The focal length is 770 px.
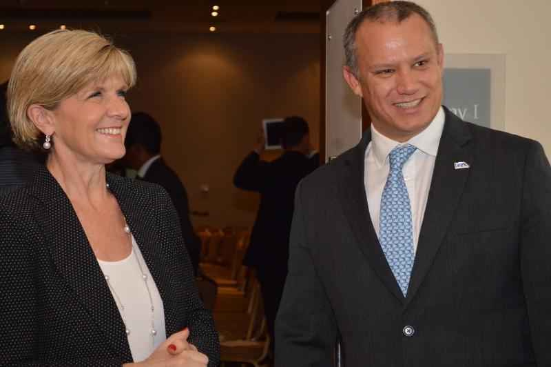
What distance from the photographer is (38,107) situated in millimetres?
2195

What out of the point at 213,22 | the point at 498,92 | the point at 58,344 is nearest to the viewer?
the point at 58,344

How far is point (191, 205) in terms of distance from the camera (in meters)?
12.9

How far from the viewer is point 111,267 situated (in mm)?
2178

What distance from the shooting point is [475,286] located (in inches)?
80.0

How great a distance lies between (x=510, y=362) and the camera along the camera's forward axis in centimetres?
205

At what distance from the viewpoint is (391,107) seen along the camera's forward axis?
2225mm

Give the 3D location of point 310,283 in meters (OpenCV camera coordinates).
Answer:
(0.11, 0.31, 2.36)

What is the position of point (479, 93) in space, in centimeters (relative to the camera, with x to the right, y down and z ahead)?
(79, -35, 298)

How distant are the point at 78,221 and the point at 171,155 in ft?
35.7

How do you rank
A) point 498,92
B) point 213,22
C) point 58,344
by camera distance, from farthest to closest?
point 213,22 → point 498,92 → point 58,344

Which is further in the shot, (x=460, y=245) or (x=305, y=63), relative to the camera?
(x=305, y=63)

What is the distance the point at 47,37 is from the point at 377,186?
1.04 m

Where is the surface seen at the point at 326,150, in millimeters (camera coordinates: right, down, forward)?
(246, -162, 3740)

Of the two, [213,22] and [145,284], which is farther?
[213,22]

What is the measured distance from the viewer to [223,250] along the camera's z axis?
1097cm

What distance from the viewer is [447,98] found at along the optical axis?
2.98 metres

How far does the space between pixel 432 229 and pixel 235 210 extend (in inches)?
429

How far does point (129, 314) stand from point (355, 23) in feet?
3.70

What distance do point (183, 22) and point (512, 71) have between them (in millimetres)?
9471

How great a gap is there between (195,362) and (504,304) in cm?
83

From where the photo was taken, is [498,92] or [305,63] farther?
[305,63]

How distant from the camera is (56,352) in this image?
2.00 meters
